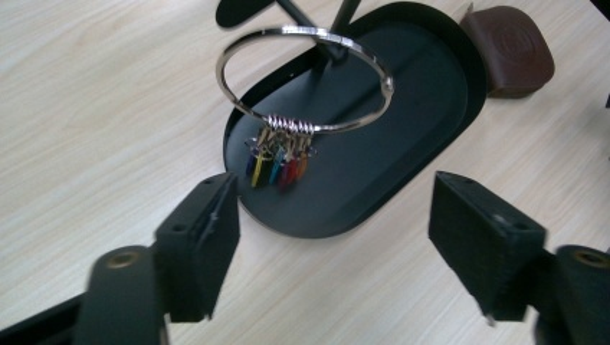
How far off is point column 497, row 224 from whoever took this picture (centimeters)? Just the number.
7.0

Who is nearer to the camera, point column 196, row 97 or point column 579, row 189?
point column 196, row 97

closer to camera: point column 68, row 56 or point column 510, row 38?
point column 68, row 56

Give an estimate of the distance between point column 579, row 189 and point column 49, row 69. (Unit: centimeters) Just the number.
55.1

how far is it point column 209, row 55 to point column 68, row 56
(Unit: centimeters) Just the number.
12.3

